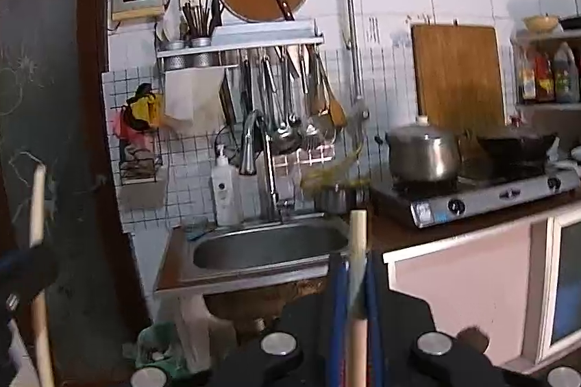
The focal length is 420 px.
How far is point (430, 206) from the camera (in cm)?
120.8
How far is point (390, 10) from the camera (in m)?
1.651
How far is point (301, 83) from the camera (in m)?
1.513
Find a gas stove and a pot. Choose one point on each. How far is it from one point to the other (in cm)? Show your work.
Gas stove: pixel (475, 194), depth: about 125.7 cm
Pot: pixel (425, 155), depth: about 131.0 cm
Difference in the image plane: about 19.1 cm
Depth difference = 131.0 - 125.7 = 5.3 cm
Total distance = sqrt(difference in the image plane^2 + depth difference^2) = sqrt(19.1^2 + 5.3^2) = 19.8 cm
